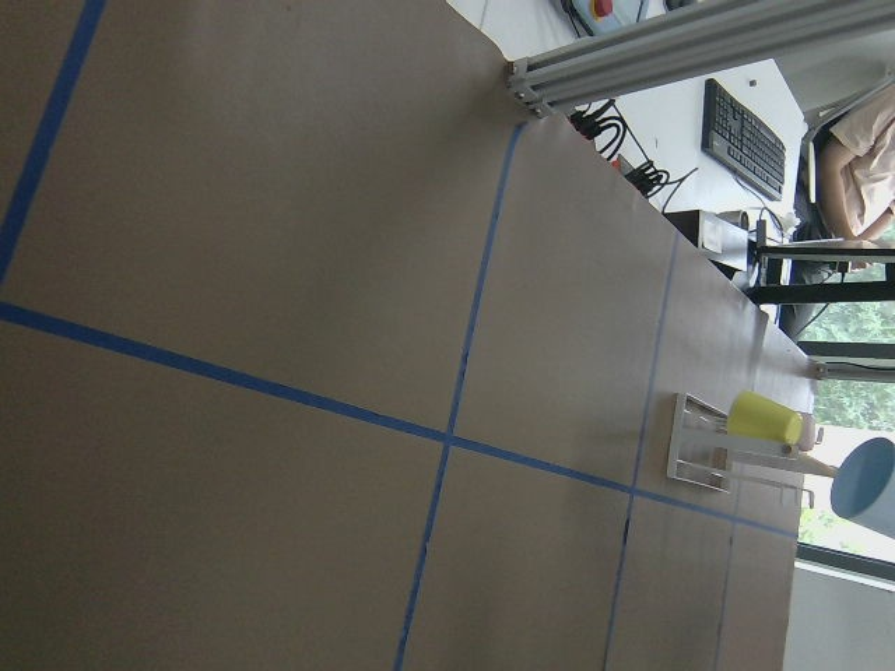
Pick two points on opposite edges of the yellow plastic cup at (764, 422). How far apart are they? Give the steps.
True span: about 5.7 cm
Endpoints: (762, 438), (769, 401)
Apparent span = sqrt((769 - 762)^2 + (438 - 401)^2) = 38 px
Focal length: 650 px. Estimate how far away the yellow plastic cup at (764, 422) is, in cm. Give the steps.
Depth = focal length * true span / apparent span = 650 * 5.7 / 38 = 97.5 cm
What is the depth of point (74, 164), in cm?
40.2
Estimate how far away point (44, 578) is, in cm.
39.6
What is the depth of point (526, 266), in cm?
73.1
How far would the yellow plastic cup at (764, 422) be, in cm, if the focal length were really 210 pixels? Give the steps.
Depth = focal length * true span / apparent span = 210 * 5.7 / 38 = 31.5 cm
